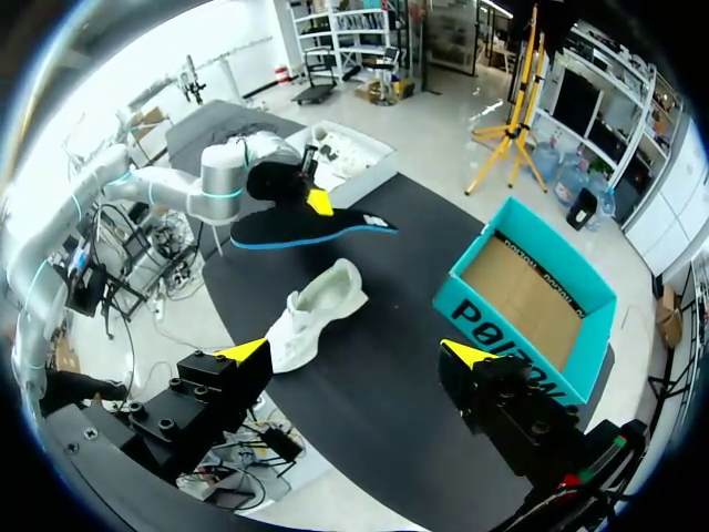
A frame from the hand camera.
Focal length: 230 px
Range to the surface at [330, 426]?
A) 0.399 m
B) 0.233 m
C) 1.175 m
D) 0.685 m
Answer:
A)
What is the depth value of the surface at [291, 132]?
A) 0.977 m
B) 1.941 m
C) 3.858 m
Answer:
A)
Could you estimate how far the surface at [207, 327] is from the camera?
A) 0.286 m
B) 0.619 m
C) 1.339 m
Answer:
C)
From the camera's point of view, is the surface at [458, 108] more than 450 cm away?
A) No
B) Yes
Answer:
A)
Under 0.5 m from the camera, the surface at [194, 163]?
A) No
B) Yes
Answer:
A)
